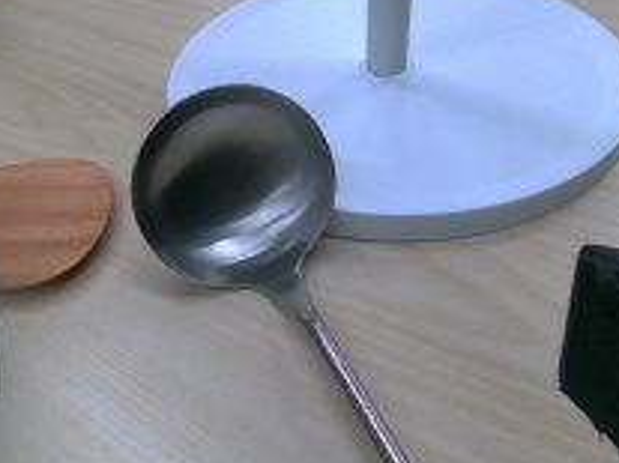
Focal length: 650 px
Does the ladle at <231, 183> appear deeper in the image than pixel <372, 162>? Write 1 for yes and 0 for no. 0
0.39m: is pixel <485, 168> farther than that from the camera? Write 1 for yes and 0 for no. 0
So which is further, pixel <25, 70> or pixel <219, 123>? Pixel <25, 70> lies farther out.
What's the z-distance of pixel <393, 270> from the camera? Roughly 0.233m from the viewpoint.
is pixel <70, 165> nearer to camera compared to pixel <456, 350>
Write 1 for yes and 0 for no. 0
